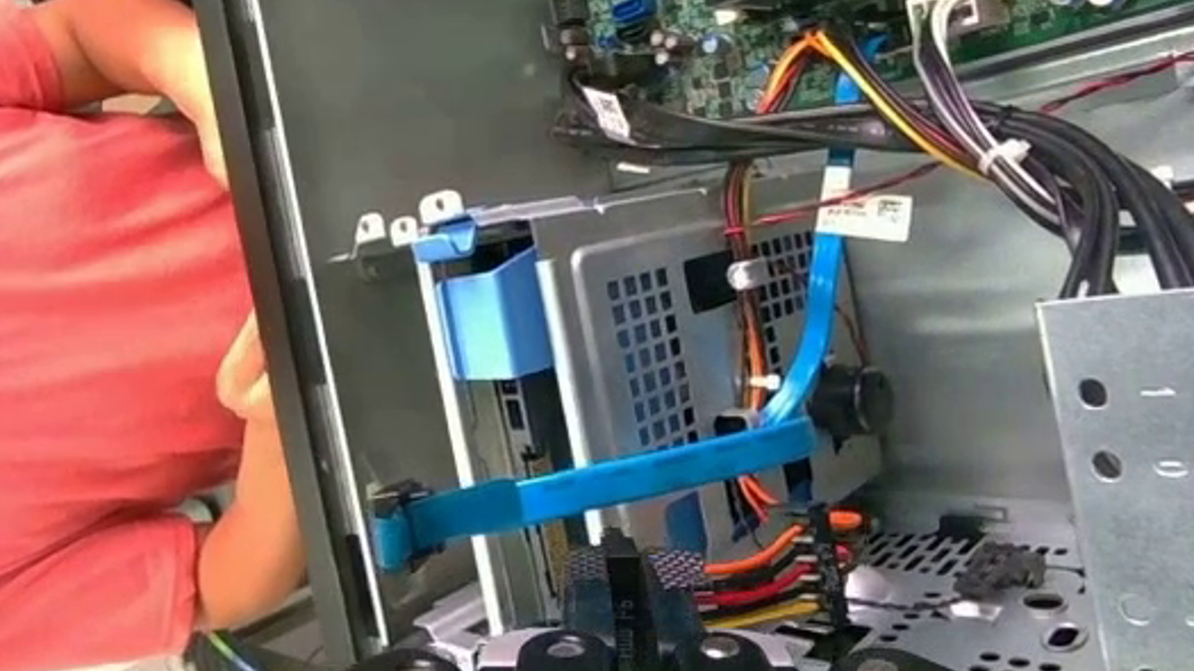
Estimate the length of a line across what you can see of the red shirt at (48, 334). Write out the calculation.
Actual size ≈ 47.2 cm
Edges: (48, 48), (48, 667)
Size in pixels = 667 - 48 = 619 px
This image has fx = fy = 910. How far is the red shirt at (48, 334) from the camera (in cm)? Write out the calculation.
Distance = focal length · actual size / size in pixels = 910 · 47.2 / 619 = 69.4 cm
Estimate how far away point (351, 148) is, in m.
0.28
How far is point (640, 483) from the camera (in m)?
0.16
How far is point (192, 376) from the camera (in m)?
0.71
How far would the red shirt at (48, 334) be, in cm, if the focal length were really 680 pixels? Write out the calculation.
Distance = focal length · actual size / size in pixels = 680 · 47.2 / 619 = 51.9 cm
